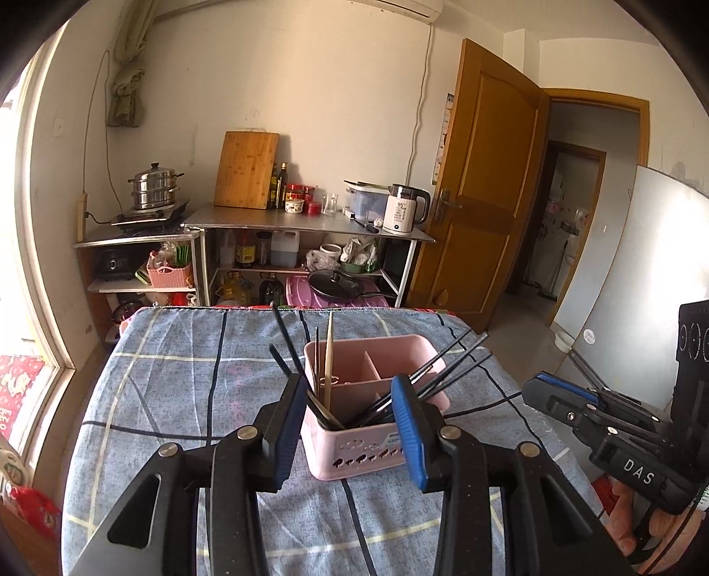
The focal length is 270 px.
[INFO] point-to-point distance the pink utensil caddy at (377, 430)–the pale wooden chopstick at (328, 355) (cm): 8.8
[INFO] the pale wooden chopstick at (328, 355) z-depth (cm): 24.8
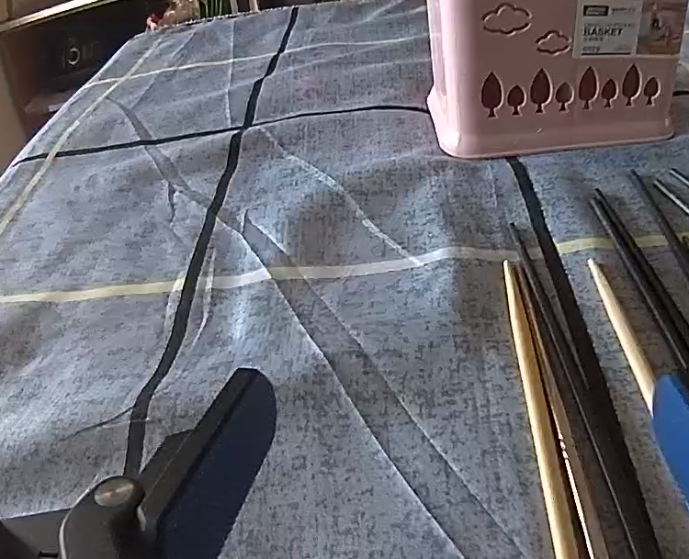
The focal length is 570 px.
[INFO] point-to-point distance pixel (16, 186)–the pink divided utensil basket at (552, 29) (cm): 37.5
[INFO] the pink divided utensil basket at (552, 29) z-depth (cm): 25.6
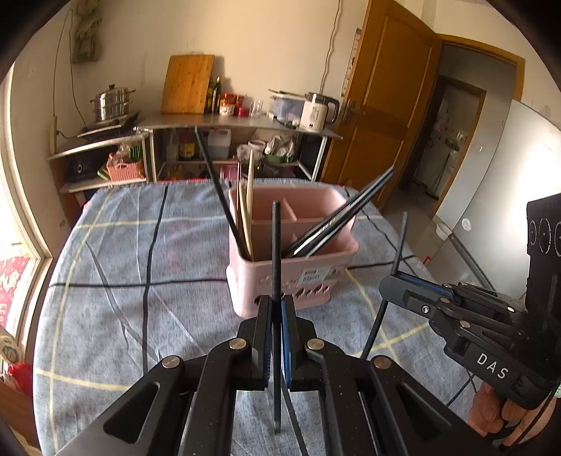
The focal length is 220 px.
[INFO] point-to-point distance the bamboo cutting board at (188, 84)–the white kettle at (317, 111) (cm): 85.7
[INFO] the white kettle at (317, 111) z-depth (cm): 104.1
